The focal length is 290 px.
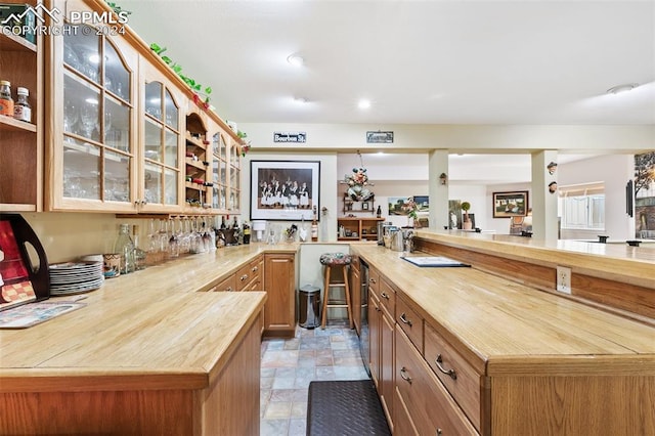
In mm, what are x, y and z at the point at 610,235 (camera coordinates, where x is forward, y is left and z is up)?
(5824, -5761, -365)

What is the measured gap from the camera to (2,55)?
0.99 metres

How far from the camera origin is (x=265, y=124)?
12.6 ft

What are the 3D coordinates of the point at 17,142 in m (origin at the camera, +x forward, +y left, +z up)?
(1.01, 1.09, 0.27)

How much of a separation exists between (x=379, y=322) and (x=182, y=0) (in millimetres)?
2368

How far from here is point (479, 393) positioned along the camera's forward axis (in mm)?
714

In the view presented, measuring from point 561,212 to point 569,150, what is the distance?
13.0 ft

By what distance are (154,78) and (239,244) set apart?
7.46ft

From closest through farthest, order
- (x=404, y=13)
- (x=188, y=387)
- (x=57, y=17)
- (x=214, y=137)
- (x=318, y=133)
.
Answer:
(x=188, y=387)
(x=57, y=17)
(x=404, y=13)
(x=214, y=137)
(x=318, y=133)

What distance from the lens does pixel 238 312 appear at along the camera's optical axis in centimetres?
108

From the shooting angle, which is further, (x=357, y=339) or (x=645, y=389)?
(x=357, y=339)

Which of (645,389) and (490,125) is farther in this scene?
(490,125)

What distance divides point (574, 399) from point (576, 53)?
108 inches

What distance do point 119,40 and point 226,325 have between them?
4.82ft

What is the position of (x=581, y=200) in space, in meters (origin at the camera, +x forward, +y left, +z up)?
(6.54, -5.81, 0.41)

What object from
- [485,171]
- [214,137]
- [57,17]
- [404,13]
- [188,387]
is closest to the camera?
[188,387]

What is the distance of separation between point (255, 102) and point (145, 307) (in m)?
2.64

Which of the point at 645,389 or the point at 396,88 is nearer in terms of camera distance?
the point at 645,389

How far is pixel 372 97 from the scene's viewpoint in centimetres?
304

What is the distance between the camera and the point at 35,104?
1010 millimetres

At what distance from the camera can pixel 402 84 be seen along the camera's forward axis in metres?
2.76

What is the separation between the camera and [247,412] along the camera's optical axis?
1.11m

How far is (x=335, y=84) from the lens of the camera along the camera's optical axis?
9.02 ft
